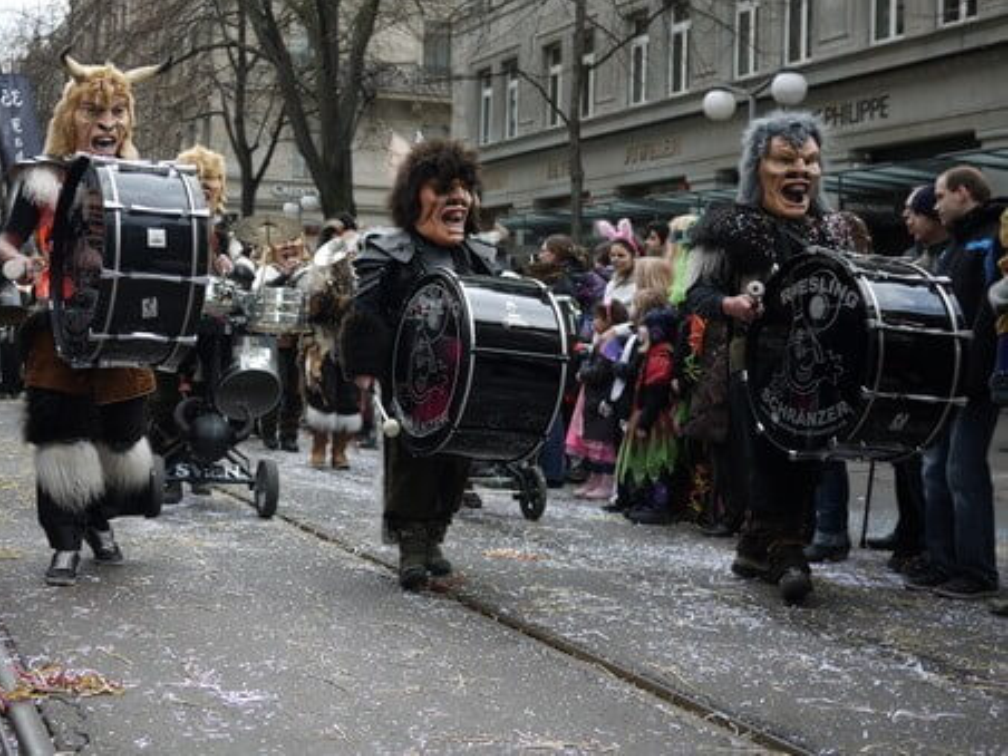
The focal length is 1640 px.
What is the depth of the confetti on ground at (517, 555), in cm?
823.4
